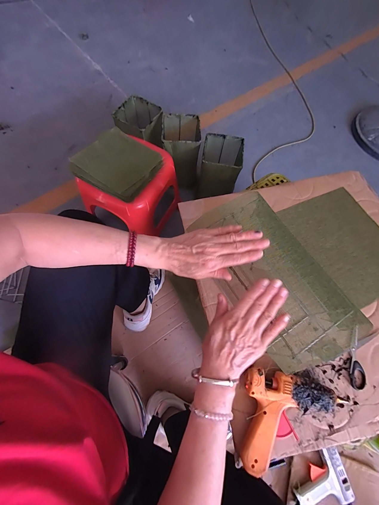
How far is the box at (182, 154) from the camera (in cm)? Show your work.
Opposite edges: (182, 114), (180, 188)
Real size ≈ 31.1 cm
Size in pixels = √((182 - 180)² + (188 - 114)²) = 74 px
Focal length ≈ 220 px
Distance = focal length · real size / size in pixels = 220 · 31.1 / 74 = 92.5 cm
